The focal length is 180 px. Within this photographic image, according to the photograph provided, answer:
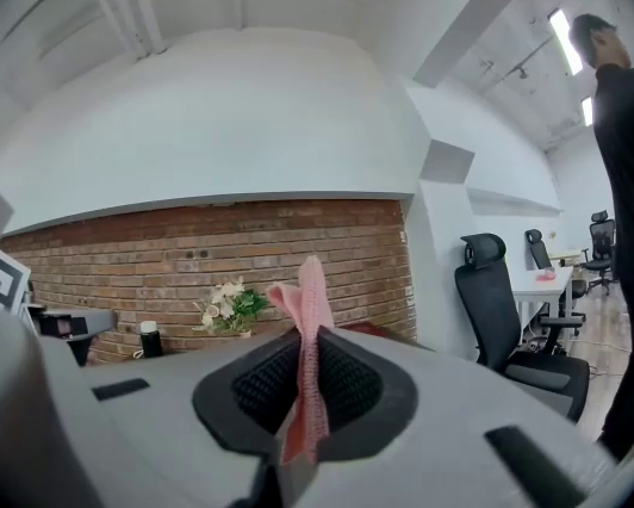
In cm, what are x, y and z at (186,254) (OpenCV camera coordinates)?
(-60.0, 1.2, 71.5)

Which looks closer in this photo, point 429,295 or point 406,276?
point 429,295

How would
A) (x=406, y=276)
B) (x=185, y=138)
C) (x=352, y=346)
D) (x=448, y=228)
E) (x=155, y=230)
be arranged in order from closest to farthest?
(x=352, y=346) < (x=185, y=138) < (x=155, y=230) < (x=448, y=228) < (x=406, y=276)

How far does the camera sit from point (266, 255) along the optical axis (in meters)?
0.800

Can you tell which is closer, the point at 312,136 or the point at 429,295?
the point at 312,136

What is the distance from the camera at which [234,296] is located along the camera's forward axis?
1.832ft

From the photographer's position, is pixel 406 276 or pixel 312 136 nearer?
pixel 312 136

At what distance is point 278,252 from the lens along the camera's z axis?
814 mm

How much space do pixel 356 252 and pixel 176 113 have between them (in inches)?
47.21

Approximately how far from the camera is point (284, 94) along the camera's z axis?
754 millimetres

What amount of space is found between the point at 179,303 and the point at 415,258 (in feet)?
3.957

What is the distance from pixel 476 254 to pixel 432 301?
1.027 feet

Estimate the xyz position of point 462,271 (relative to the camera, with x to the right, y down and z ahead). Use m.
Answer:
(0.659, 0.089, 0.691)

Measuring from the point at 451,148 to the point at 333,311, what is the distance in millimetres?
1023

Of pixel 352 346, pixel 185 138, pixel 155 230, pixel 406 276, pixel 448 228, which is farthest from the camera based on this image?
pixel 406 276

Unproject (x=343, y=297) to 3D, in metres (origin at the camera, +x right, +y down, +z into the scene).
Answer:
(0.130, 0.212, 0.861)

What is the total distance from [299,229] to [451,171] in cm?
90.6

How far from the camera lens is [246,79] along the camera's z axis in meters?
0.714

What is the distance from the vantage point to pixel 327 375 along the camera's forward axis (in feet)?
0.307

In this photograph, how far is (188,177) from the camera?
61.5 cm

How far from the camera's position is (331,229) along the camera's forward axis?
0.884 metres

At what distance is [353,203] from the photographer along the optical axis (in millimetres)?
927

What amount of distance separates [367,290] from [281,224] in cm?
53.7
